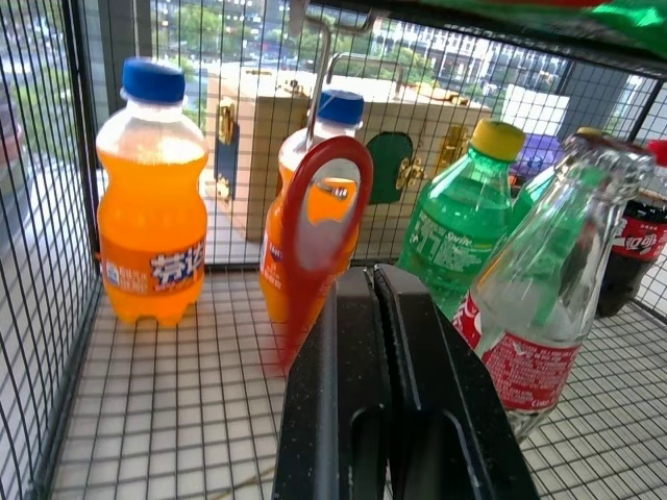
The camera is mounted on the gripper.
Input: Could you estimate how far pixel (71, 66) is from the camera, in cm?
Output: 25 cm.
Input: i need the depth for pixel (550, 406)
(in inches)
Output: 7 in.
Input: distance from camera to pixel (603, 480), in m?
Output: 0.25 m.
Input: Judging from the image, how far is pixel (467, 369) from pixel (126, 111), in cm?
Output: 23 cm.
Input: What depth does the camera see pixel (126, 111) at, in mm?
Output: 222 mm.
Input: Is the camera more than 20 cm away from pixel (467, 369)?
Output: Nope.
